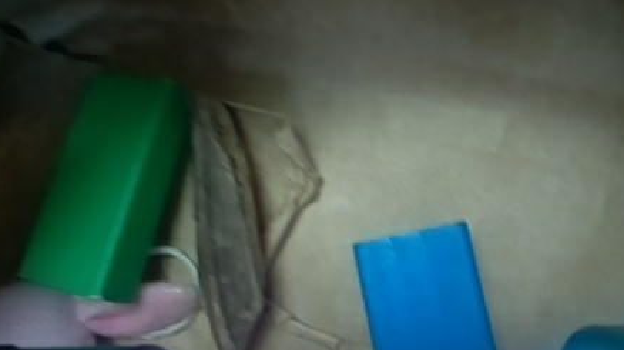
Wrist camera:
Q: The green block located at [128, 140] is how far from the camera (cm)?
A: The depth is 12.5 cm.
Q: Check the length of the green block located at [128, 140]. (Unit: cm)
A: 6.1 cm.
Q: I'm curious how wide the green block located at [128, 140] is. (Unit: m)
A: Approximately 0.031 m.
